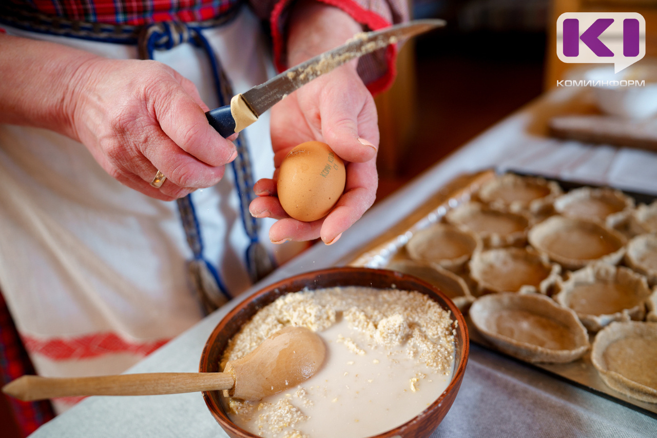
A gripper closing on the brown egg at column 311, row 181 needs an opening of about 4.6 cm.
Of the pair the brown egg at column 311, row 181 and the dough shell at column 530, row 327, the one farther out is the dough shell.
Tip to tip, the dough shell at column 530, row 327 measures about 10.3 cm.
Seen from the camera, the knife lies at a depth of 36.8 cm.
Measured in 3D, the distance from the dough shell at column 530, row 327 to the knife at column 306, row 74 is 28.2 cm.
